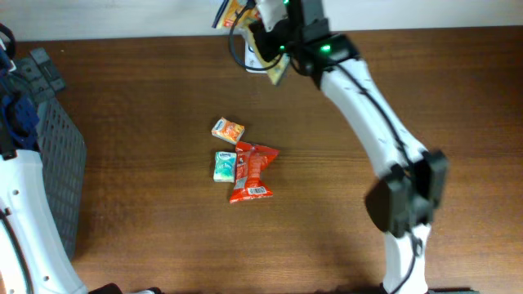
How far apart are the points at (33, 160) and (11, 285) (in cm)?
12.8
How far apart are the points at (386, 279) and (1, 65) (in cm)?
67.5
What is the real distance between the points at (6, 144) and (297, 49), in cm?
42.3
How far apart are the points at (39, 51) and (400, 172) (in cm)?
54.7
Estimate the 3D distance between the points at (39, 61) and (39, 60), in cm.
0.2
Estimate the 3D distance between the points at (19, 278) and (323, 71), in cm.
45.8
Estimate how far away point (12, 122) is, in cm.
39.0
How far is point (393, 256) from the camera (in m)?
0.612
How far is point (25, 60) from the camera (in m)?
0.529
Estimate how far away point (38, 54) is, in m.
0.557
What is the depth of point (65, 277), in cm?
39.3
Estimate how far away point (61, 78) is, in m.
0.578
